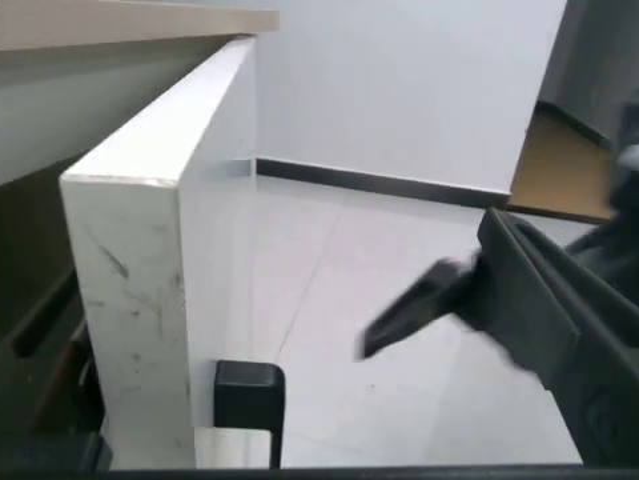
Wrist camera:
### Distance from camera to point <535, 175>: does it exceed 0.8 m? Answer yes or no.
yes

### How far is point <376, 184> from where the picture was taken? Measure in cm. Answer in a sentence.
The camera sees point <376, 184> at a depth of 162.4 cm.

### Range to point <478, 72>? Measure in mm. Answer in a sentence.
From the lens, point <478, 72> is about 1455 mm away.

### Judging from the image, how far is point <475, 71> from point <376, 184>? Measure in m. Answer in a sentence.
A string stretched from point <475, 71> to point <376, 184> would measure 0.487 m.

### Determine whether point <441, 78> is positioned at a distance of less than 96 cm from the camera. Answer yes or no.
no

